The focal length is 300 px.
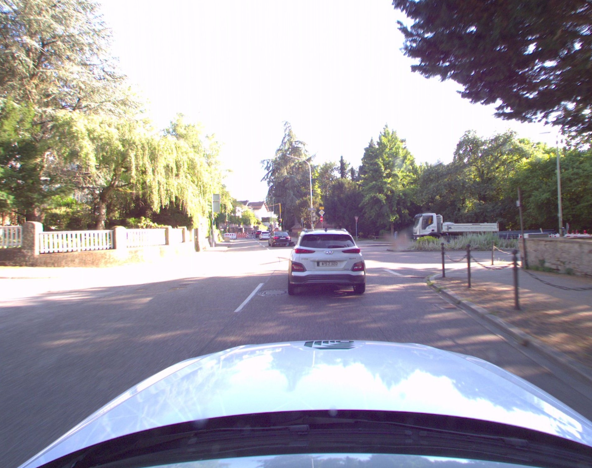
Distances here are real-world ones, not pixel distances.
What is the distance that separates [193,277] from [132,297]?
9.77 feet

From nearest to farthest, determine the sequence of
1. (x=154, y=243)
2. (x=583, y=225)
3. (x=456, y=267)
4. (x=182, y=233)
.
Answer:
(x=456, y=267) < (x=154, y=243) < (x=182, y=233) < (x=583, y=225)

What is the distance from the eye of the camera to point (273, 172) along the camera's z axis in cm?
6812

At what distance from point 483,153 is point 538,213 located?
8.51m

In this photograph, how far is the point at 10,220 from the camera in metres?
21.1

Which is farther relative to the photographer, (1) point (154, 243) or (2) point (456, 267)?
(1) point (154, 243)

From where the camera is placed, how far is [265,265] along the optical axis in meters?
13.4

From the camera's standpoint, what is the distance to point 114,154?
13.6m

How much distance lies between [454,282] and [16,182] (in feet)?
52.6

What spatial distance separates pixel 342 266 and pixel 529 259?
7.73 m

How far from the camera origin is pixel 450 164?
33861mm

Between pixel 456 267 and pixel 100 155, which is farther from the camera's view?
pixel 100 155

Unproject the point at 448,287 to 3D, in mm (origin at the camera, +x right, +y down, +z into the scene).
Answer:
(3694, 1259, 7056)

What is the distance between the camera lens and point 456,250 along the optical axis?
19.7 metres

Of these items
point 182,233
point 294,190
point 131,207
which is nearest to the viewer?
point 182,233

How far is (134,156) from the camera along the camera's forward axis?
1388cm

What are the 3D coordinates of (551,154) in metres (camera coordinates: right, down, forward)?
(22.77, -6.92, 24.74)

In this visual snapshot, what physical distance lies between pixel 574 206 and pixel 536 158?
5.52m

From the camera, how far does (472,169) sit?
3139 centimetres

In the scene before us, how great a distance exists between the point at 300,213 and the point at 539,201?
102 ft

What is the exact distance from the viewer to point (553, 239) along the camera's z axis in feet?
27.7

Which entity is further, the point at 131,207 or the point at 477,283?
the point at 131,207

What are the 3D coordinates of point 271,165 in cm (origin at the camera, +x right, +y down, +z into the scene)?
(-486, -1461, 6631)
